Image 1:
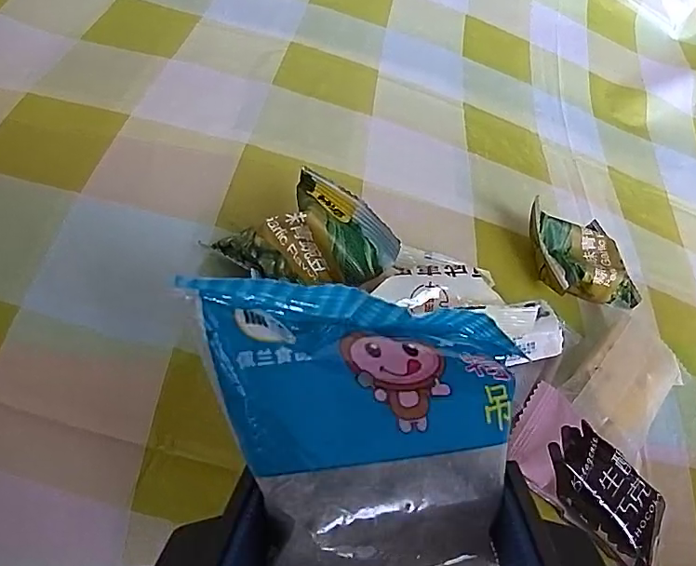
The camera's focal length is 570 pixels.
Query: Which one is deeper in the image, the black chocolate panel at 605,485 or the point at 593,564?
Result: The black chocolate panel at 605,485
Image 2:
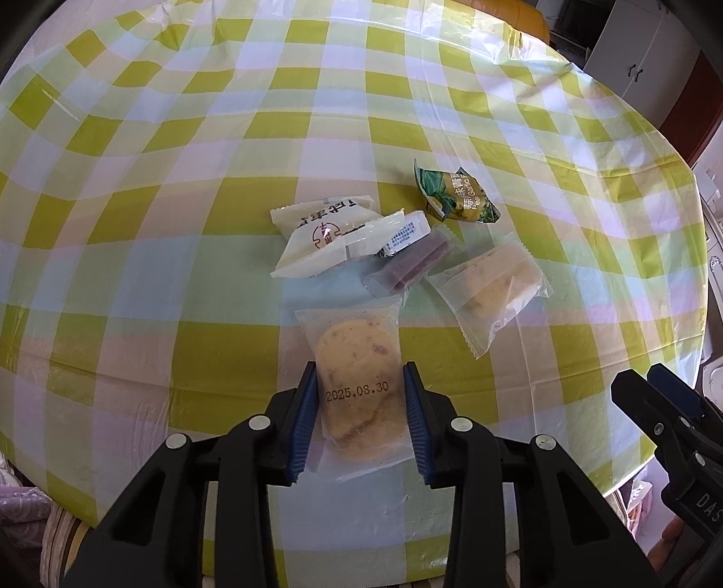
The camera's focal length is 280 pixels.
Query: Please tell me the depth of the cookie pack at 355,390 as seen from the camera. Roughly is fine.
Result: About 11 centimetres
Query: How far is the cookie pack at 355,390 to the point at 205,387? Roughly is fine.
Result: About 7 centimetres
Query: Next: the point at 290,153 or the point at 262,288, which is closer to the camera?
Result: The point at 262,288
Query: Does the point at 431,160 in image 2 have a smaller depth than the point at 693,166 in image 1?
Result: Yep
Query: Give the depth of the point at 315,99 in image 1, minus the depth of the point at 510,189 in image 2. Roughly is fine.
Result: 7 centimetres
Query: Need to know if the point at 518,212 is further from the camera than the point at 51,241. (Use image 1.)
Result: Yep
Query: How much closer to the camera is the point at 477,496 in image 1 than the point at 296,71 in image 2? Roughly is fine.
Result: 17 centimetres
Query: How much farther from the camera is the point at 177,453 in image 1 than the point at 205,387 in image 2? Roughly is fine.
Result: 5 centimetres
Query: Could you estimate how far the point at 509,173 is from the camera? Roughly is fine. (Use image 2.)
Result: About 24 centimetres
